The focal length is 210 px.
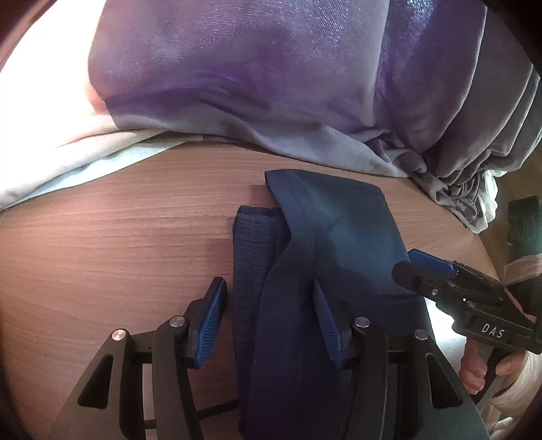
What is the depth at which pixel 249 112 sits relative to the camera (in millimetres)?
197

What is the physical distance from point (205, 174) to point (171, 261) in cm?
9.0

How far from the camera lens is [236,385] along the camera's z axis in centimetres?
9.1

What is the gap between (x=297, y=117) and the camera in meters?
0.219

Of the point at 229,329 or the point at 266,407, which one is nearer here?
the point at 266,407

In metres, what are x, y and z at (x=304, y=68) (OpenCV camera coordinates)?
(0.031, -0.139, 0.139)

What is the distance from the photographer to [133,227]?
0.128 metres

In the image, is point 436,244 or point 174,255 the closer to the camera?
point 174,255

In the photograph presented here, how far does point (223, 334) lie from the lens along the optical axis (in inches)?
4.21

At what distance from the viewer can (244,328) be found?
0.106 m

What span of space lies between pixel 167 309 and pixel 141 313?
1.7 centimetres

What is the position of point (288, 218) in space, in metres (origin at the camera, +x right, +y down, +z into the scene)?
(0.013, -0.007, 0.142)

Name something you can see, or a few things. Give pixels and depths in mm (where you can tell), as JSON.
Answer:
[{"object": "dark drawstring", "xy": [216, 409]}, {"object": "dark navy pants", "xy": [325, 257], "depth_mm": 141}, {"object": "wooden table", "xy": [119, 243], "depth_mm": 117}, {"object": "ribbed waistband", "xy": [254, 243], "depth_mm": 139}]

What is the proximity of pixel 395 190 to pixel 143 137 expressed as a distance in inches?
13.55

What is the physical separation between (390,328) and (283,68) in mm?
226

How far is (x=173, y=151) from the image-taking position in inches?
7.31

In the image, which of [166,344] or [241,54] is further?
[241,54]

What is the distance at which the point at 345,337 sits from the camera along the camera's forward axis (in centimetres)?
7.0
